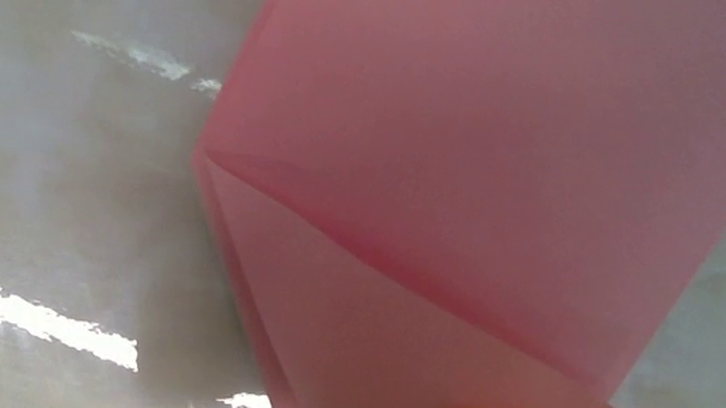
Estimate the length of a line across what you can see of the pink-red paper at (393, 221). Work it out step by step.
True size ≈ 10.0 cm
Edges: (212, 221), (725, 221)
Apparent size = 725 − 212 = 513 px
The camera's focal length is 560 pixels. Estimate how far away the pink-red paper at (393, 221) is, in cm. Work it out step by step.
Distance from the camera = focal length × true size / apparent size = 560 × 10.0 / 513 = 10.9 cm
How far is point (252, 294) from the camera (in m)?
0.10
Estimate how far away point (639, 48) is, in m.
0.10
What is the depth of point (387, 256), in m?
0.10
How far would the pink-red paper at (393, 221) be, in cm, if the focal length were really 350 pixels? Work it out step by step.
Distance from the camera = focal length × true size / apparent size = 350 × 10.0 / 513 = 6.8 cm
